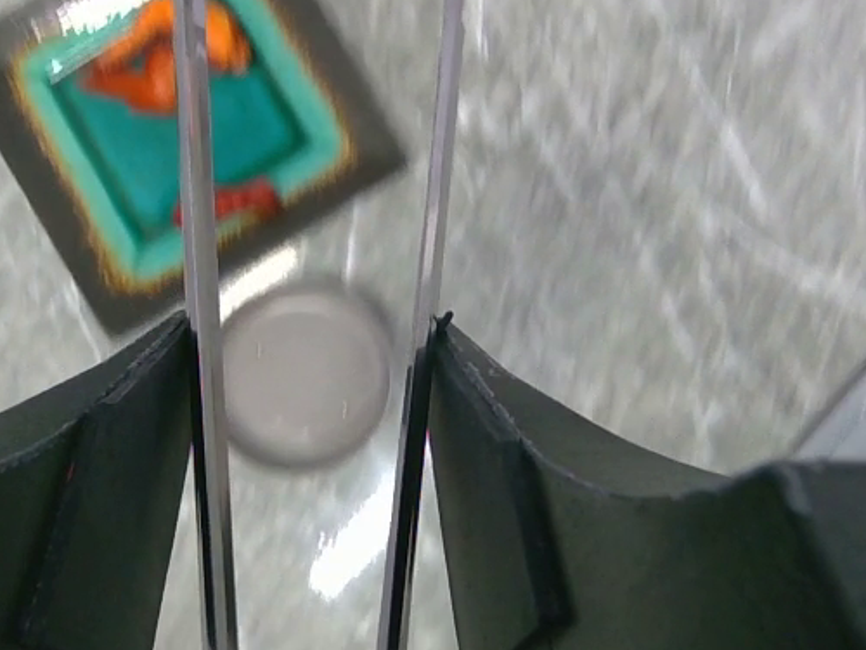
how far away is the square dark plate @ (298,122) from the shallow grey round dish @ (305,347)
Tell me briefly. Roughly 13.7 centimetres in a straight line.
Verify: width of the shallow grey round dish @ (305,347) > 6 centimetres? Yes.
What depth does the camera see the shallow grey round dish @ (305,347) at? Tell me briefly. Roughly 41.4 centimetres.
